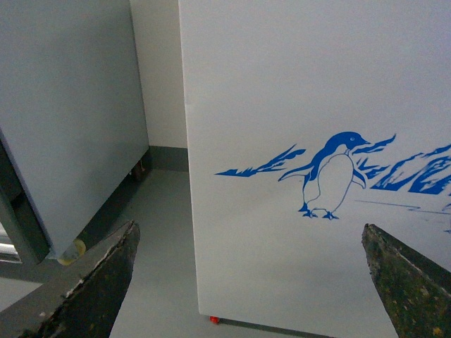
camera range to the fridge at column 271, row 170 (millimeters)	328
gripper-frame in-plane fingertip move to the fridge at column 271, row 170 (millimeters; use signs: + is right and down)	(45, 92)
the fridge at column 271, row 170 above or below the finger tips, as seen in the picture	above
